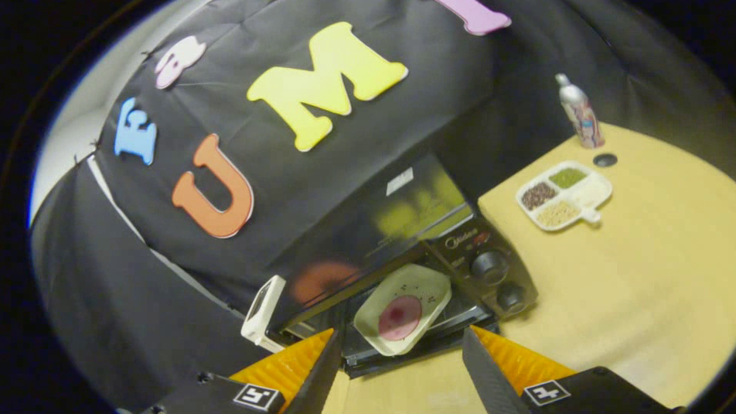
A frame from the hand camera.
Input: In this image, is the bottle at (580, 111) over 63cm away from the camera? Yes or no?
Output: No.
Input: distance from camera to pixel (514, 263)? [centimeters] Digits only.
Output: 20.7
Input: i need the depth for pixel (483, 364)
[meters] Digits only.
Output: 0.088
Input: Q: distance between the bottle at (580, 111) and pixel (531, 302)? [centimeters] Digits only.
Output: 42.8
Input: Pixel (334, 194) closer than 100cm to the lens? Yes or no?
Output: Yes.
